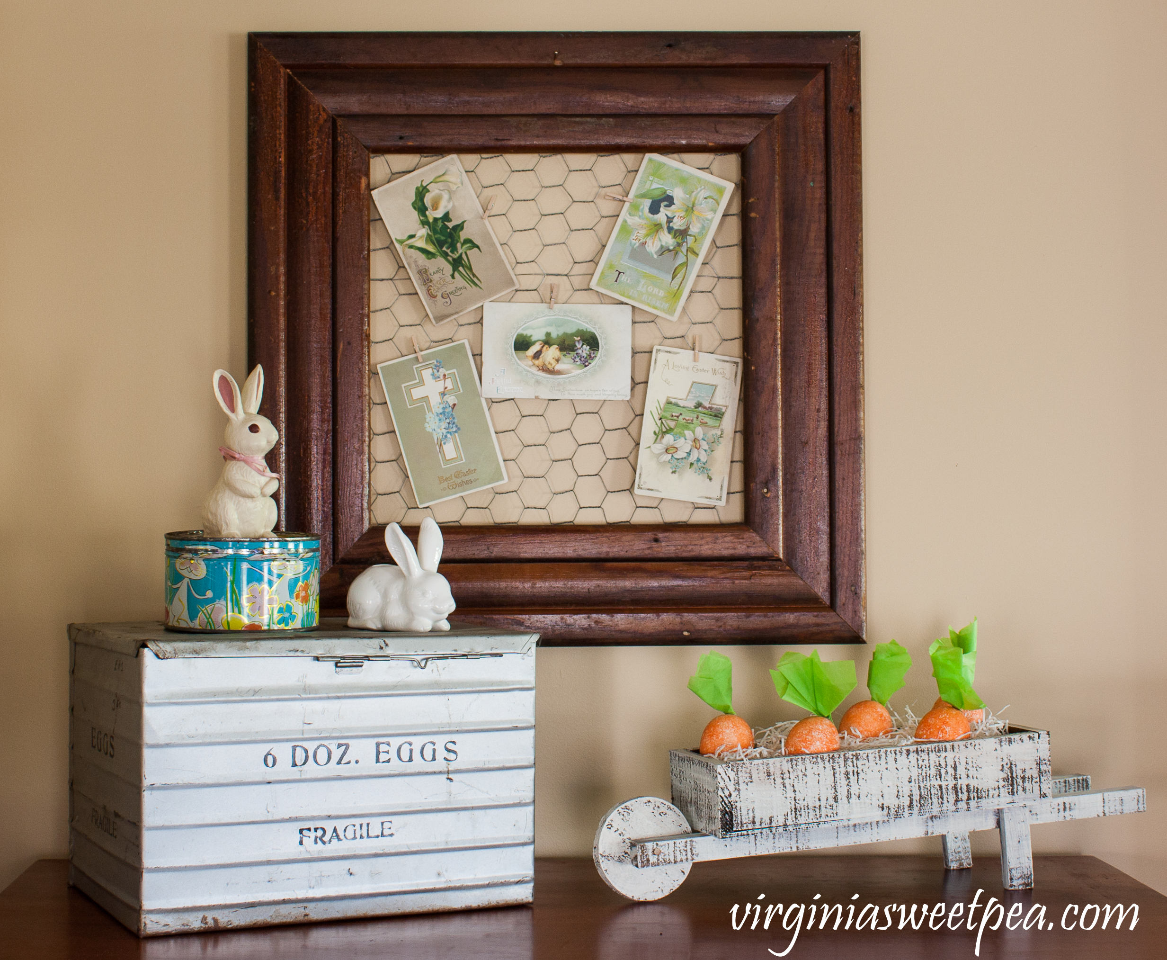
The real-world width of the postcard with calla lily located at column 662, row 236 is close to 8.9 cm.
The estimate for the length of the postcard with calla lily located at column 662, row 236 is 14.4 cm.
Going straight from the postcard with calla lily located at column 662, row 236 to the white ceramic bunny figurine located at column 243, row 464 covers 45.2 cm.
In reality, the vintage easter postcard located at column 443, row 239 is 8.9 cm wide.
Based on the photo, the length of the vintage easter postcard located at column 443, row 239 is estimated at 14.2 cm.
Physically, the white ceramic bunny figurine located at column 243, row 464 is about 14.5 cm in length.
